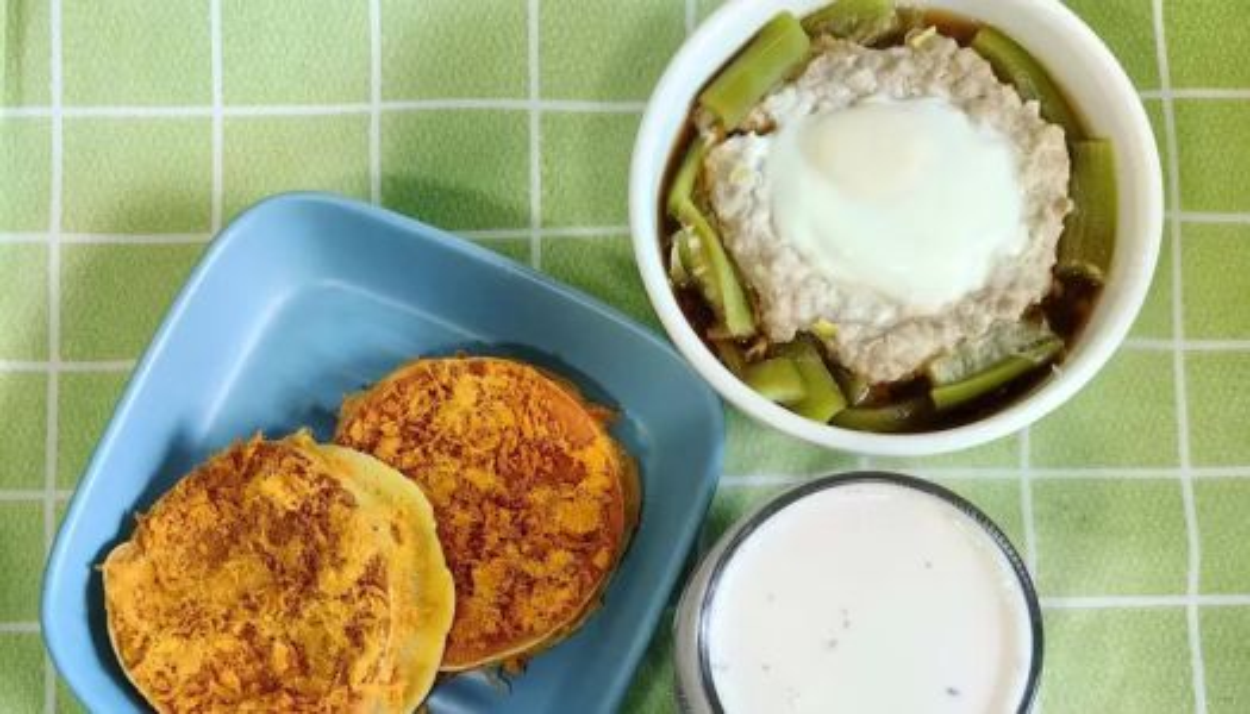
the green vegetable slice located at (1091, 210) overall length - 0.033 m
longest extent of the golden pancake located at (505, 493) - 0.077 m
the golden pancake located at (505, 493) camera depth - 0.636 m
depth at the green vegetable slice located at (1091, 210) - 0.587 m
